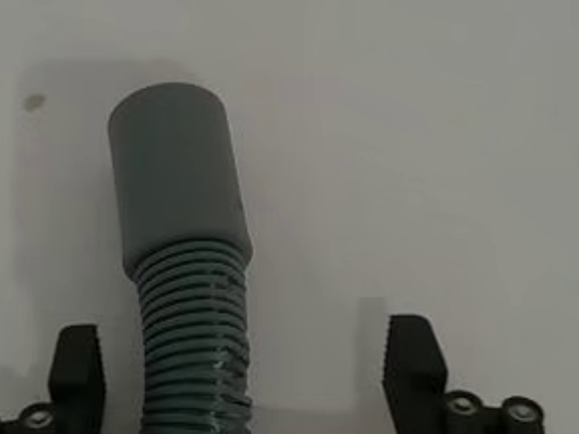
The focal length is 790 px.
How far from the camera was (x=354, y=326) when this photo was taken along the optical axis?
0.574 feet

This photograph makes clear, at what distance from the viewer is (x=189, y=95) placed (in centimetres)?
17.5

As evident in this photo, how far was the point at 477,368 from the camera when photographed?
17.2 cm

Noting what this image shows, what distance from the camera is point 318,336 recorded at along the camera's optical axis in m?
0.173

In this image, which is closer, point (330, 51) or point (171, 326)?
point (171, 326)

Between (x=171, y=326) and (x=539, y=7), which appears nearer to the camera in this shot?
(x=171, y=326)

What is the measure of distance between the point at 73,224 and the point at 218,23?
66mm

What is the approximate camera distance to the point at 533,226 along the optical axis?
0.190 m

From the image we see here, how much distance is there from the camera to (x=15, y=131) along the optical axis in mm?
185

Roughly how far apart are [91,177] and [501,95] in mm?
103

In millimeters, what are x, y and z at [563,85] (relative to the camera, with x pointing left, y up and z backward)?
(-68, 33, -208)

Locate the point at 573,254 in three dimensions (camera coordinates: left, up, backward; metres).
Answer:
(-0.065, -0.009, -0.188)

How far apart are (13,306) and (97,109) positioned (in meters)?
0.053

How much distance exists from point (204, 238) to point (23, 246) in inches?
1.88

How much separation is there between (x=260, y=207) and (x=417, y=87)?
0.172 feet

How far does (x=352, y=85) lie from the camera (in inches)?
7.94

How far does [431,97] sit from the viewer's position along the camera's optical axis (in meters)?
0.203

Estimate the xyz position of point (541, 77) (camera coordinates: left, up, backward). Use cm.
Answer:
(-6.3, 3.5, -20.8)

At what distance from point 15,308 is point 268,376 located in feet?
0.187

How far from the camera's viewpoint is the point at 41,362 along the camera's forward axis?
16.1 cm
